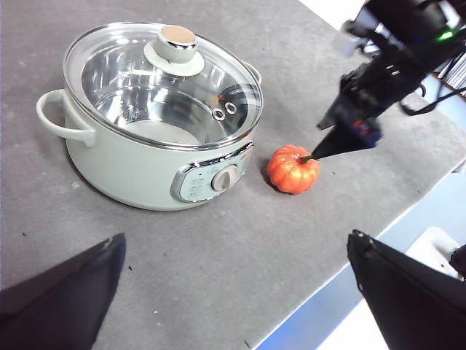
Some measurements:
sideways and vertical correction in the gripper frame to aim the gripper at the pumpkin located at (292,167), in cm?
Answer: Right: 8.3 cm, down: 9.4 cm
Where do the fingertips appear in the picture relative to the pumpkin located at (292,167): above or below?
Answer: Below
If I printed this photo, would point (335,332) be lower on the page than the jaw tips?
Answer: Yes
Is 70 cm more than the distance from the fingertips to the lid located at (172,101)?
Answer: Yes
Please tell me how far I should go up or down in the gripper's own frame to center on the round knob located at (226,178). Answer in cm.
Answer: Down: 7.1 cm
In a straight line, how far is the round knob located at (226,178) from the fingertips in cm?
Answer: 26.7 cm
